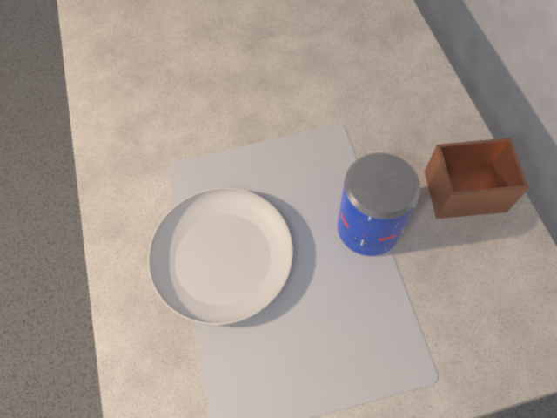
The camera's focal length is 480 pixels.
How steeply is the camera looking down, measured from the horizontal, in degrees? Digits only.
64
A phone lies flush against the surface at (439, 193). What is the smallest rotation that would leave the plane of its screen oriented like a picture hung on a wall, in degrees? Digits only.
0
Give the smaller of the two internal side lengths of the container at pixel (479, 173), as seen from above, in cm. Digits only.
6
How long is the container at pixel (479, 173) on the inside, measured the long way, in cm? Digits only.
8
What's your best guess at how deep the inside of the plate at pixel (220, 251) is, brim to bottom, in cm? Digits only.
2
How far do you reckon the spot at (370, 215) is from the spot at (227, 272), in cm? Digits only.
18
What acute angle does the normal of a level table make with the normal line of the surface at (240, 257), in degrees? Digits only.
0
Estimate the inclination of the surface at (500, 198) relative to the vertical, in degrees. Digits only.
0
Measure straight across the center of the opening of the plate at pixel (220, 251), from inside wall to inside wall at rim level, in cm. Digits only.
16
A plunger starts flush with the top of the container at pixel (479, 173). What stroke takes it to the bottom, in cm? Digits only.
6
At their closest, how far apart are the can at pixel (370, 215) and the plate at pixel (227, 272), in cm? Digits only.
6
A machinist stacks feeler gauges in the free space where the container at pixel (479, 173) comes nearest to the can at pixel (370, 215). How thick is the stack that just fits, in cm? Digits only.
4
